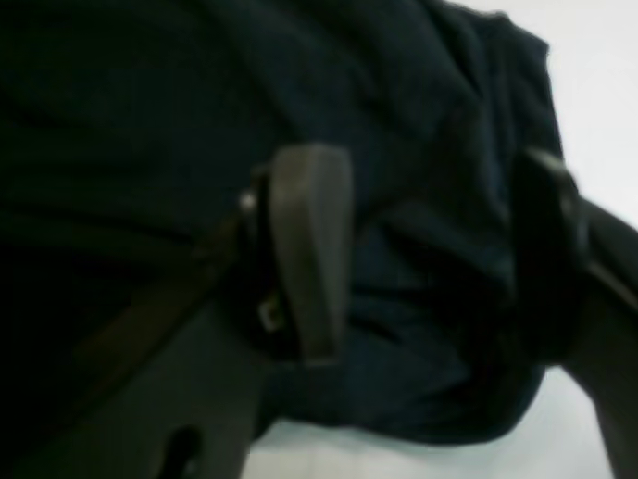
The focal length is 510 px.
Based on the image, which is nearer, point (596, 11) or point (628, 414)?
point (628, 414)

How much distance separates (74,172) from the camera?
0.162m

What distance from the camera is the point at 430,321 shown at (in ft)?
0.512

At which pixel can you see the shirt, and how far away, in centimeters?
(67, 57), 16.4 centimeters

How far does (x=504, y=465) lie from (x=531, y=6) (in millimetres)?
182

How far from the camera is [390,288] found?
0.509ft

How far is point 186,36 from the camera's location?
0.531 ft

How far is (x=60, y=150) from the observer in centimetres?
16.2

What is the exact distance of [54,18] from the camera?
0.164 meters

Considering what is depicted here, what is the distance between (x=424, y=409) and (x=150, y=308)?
103mm

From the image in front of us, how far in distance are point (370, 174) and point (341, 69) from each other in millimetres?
34

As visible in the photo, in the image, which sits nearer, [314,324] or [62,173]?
[314,324]

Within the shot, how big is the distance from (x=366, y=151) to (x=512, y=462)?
12.4 cm

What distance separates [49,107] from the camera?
163 mm

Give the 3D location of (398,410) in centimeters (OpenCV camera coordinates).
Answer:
(2.5, 5.2, 15.4)

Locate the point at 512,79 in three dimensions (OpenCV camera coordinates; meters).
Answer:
(0.066, -0.055, 0.162)

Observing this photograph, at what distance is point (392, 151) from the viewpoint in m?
0.159
